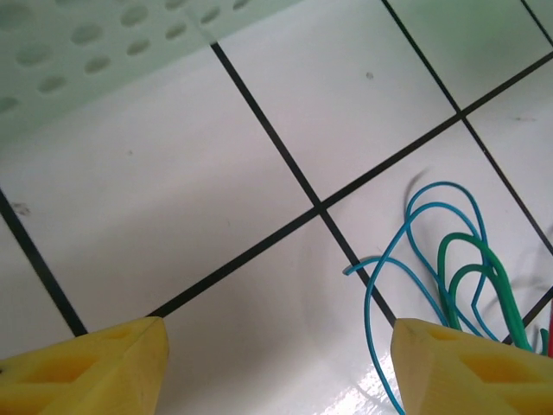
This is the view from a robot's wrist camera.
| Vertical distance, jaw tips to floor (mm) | 38 |
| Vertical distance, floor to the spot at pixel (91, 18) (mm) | 45 |
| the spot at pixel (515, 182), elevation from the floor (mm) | 0 |
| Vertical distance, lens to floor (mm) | 133 |
